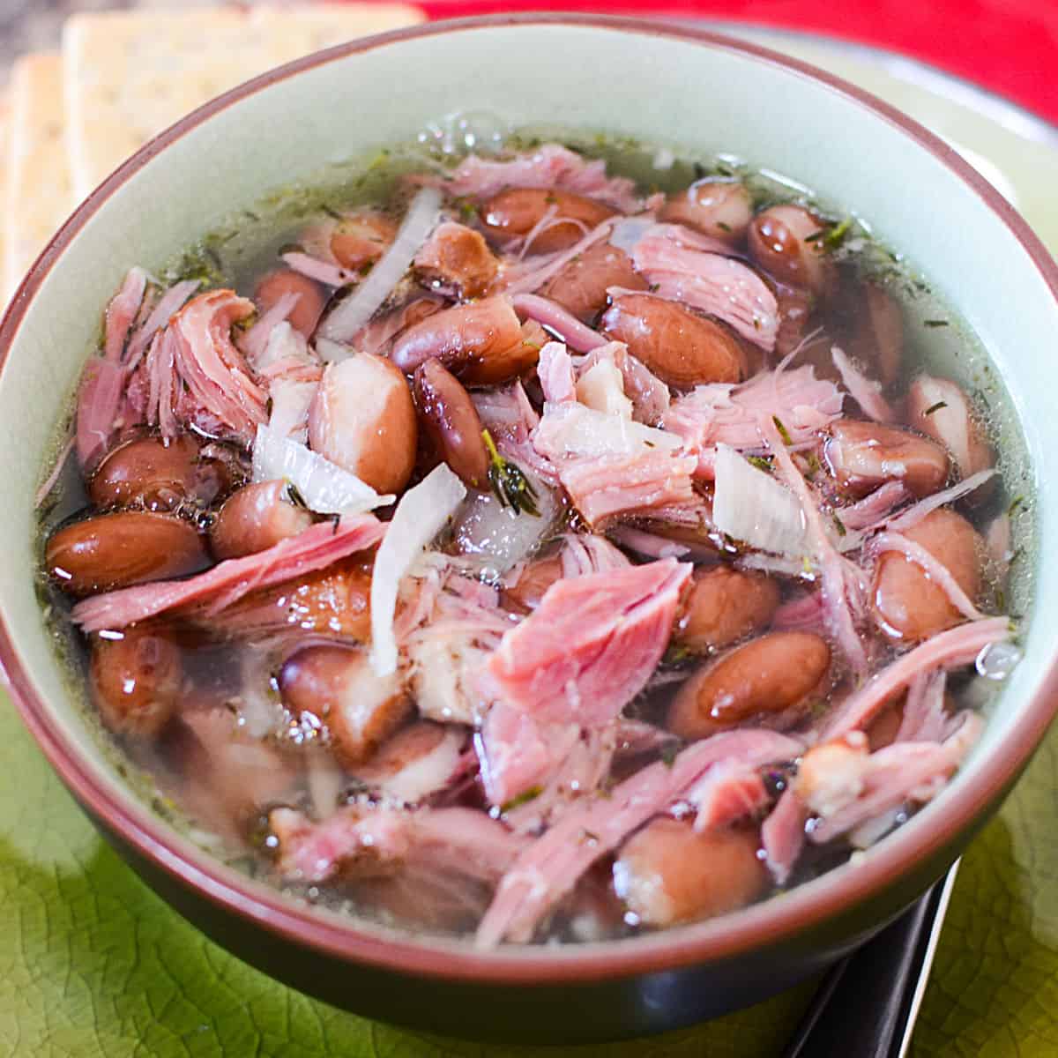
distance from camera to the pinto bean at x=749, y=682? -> 19.7 centimeters
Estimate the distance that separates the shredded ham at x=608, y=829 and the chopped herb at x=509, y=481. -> 4.2 centimeters
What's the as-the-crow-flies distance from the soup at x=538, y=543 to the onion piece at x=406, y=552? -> 1.5 centimeters
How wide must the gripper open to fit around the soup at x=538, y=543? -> 10.1 centimeters
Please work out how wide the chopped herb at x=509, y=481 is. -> 0.4 centimeters
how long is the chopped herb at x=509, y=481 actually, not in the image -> 1.1 centimeters
